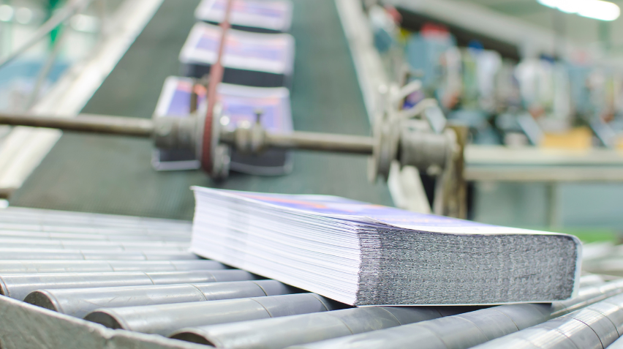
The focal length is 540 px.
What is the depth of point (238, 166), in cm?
87.7
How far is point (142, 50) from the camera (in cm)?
119.2
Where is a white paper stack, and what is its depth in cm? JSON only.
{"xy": [381, 251], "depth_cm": 36.3}
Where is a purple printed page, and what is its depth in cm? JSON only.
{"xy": [230, 103], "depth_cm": 92.8}
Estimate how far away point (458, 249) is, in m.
0.382
